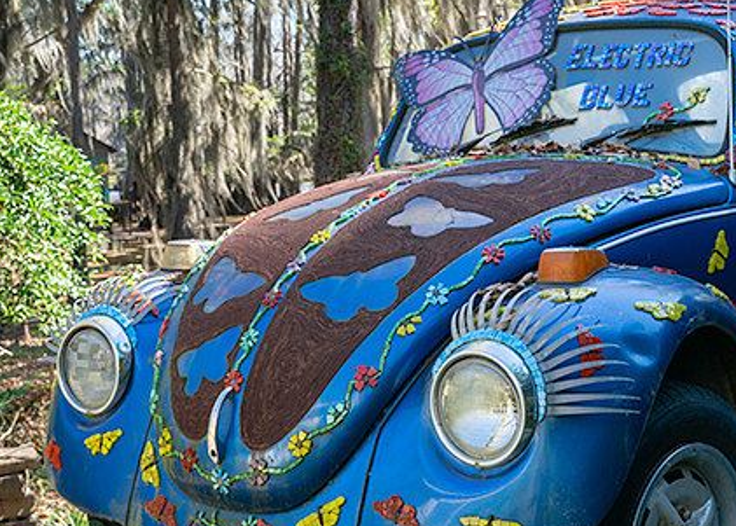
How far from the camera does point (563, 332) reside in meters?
2.30

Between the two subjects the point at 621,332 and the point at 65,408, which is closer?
the point at 621,332

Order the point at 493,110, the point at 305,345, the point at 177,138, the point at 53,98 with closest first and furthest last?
the point at 305,345 → the point at 493,110 → the point at 177,138 → the point at 53,98

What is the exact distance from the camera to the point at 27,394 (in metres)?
9.16

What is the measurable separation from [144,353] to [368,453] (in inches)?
37.2

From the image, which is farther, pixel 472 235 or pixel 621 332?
pixel 472 235

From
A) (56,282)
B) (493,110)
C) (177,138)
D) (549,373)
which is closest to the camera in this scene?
(549,373)

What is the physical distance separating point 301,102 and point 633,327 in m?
32.4

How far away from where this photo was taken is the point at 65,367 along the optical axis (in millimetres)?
3191

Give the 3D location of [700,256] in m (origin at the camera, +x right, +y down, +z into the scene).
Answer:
(0.99, -0.02, 3.00)

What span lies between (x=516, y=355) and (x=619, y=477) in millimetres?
351

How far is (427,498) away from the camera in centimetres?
232

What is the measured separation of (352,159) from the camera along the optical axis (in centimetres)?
891

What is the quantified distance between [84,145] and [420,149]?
12376mm

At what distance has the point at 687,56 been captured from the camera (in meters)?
3.45

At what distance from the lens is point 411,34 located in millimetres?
11029

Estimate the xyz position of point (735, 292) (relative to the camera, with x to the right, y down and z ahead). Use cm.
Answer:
(114, 9, 310)

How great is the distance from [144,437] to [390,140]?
179cm

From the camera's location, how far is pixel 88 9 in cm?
1535

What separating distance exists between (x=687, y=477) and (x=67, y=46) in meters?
12.5

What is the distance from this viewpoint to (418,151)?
12.9 feet

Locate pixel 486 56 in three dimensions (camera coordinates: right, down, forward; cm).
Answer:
(45, -79, 384)

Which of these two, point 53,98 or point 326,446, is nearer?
point 326,446
